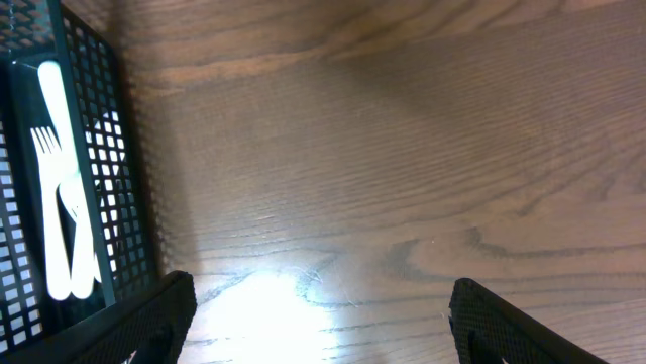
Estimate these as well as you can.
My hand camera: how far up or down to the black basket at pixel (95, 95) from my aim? 0.025 meters up
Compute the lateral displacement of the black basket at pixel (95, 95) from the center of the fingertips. 0.180 meters to the left
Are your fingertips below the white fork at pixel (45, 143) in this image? yes
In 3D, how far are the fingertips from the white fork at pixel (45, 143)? 0.328 meters
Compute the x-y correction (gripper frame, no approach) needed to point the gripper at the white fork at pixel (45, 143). 0.252 meters to the left, then 0.021 meters down
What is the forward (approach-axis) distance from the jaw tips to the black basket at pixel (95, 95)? 0.190 meters
